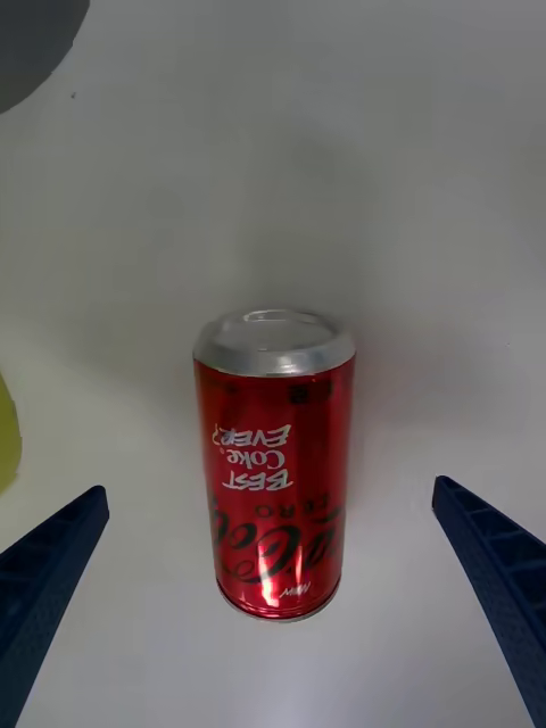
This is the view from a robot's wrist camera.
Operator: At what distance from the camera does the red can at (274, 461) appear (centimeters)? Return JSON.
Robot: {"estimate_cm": 13.6}
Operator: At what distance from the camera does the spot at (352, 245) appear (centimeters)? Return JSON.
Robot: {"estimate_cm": 15.3}
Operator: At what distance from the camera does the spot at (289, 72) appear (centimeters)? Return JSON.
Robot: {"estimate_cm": 13.9}
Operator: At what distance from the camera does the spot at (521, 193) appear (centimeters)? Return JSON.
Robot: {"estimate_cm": 13.2}
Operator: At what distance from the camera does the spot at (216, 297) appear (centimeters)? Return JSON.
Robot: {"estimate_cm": 17.7}
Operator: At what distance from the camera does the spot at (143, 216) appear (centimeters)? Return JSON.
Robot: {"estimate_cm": 17.3}
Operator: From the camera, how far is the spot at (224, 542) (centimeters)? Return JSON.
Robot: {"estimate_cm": 16.0}
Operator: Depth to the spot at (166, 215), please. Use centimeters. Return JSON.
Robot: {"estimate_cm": 17.0}
